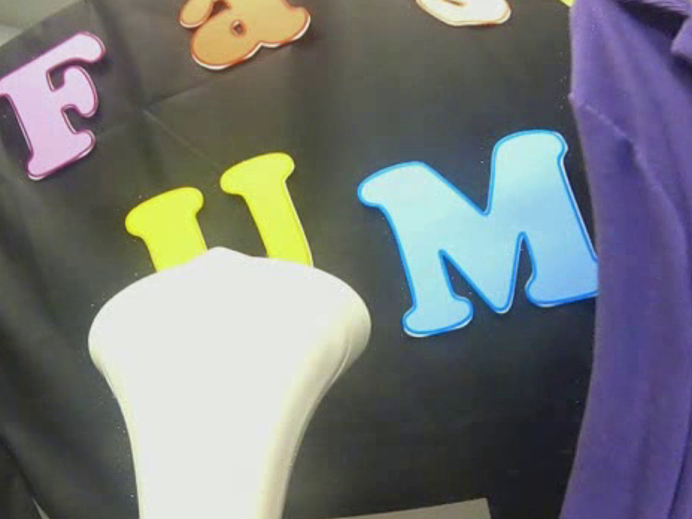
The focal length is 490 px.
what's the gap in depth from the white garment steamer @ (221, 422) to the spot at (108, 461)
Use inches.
approx. 26.8 in
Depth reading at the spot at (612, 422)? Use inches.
approx. 9.8 in
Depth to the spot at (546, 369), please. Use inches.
approx. 29.5 in
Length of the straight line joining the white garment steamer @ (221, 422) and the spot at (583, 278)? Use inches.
approx. 29.7 in
